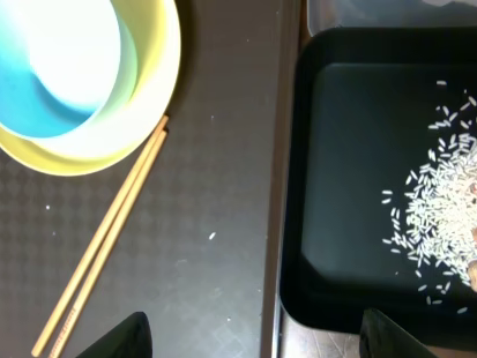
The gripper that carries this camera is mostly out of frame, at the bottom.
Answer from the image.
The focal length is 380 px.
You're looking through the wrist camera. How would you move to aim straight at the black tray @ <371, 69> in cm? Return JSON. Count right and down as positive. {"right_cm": 8.2, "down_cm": -5.0}
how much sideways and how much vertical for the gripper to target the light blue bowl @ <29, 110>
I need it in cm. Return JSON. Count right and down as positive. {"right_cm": -17.1, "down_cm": -1.9}
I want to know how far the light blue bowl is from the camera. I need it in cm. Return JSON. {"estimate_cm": 28.8}
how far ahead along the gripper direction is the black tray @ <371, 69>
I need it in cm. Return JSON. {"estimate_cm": 19.8}
